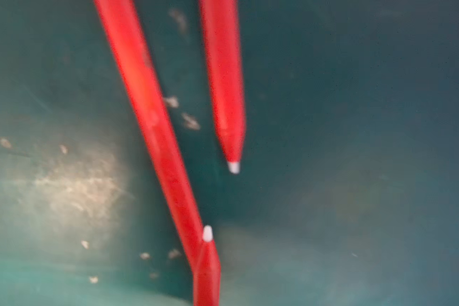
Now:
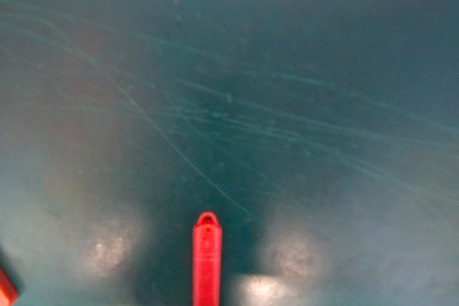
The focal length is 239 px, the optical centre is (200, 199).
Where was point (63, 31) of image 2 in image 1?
out of view
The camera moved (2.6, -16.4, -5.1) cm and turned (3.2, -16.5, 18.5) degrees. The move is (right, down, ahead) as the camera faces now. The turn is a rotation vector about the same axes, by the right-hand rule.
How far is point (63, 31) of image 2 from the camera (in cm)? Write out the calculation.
Same point in image 1: out of view, so can't triangulate
Depth by eye: about 6.5 cm
